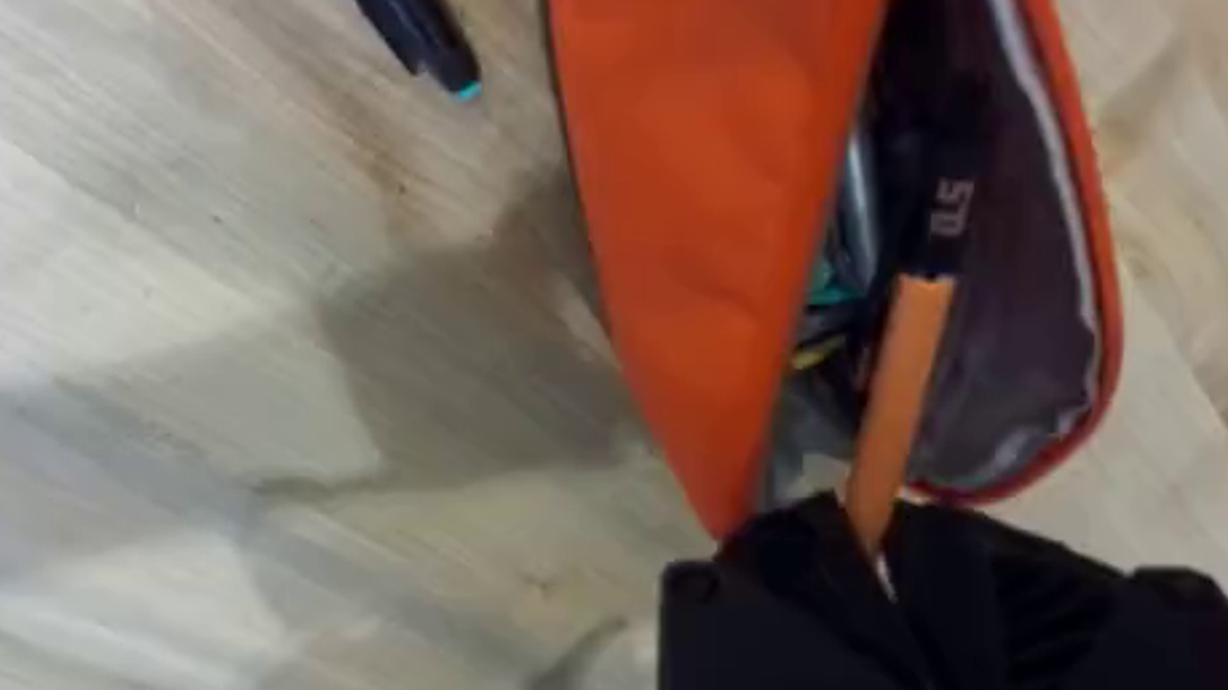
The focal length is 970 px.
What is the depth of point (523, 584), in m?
0.330
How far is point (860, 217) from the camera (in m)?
0.241
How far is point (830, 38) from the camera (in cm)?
17.5
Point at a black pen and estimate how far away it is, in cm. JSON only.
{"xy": [418, 4], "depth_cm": 21.4}
